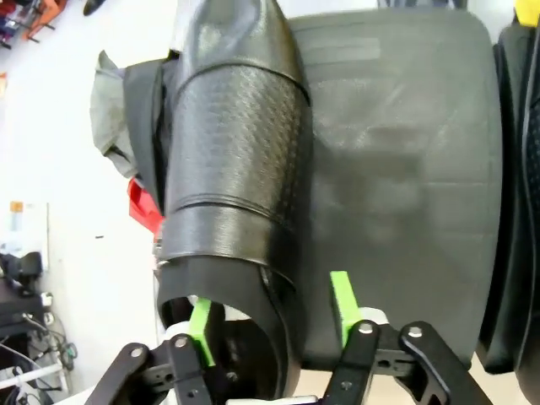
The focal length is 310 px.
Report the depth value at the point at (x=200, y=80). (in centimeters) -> The depth is 15.0 centimeters.
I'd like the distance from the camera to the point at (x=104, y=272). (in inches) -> About 62.3 inches from the camera.
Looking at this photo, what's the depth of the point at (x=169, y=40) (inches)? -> I'd say 58.0 inches.
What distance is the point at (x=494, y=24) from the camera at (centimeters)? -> Depth: 82.1 centimeters.
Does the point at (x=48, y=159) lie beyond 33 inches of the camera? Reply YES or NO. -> YES.
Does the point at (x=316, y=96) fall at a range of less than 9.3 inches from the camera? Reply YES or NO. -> YES.
